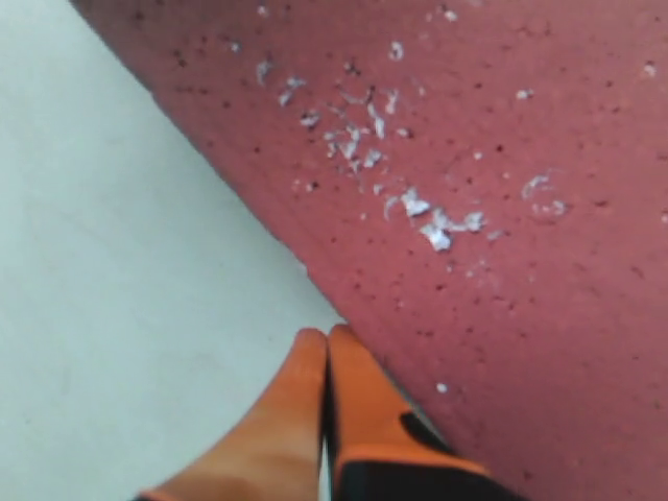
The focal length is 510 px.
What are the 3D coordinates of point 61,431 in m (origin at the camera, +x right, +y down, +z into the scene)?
(-0.085, 0.064, 0.163)

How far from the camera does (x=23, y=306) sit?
0.526 feet

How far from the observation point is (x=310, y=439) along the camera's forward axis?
0.240ft

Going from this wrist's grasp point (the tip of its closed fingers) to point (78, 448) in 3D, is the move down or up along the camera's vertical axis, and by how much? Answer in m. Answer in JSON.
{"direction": "down", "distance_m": 0.037}

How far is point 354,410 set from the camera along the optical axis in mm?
81

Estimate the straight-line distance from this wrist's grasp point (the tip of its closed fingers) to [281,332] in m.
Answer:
0.04

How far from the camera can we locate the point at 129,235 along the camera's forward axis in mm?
158

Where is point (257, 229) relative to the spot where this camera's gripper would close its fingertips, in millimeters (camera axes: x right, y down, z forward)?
(-22, -32, 37)

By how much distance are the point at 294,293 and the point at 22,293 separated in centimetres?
8.4

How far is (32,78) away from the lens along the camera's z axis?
0.511 ft

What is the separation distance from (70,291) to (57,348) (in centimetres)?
1.8

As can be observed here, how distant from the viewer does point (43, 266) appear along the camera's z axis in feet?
0.52

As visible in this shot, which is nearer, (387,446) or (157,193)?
(387,446)

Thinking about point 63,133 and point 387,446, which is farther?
point 63,133

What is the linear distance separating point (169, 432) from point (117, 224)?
6.7cm

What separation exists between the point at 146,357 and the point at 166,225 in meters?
0.04

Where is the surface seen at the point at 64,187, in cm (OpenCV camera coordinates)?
(-8.1, -1.2, 15.8)

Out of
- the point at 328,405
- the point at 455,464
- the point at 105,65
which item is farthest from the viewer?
the point at 105,65

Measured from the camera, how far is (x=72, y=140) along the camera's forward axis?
15.7cm

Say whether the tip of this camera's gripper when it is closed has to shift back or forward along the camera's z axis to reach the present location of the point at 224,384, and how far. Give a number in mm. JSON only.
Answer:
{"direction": "forward", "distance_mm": 40}

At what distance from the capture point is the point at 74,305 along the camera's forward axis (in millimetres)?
160

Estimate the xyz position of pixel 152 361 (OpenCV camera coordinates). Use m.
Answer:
(-0.056, 0.041, 0.161)

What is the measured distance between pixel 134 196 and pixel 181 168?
17 mm

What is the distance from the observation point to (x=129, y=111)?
0.16 m

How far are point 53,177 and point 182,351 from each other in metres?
0.07

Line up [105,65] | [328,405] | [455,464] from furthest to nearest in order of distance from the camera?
[105,65], [328,405], [455,464]

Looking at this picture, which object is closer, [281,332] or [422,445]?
[422,445]
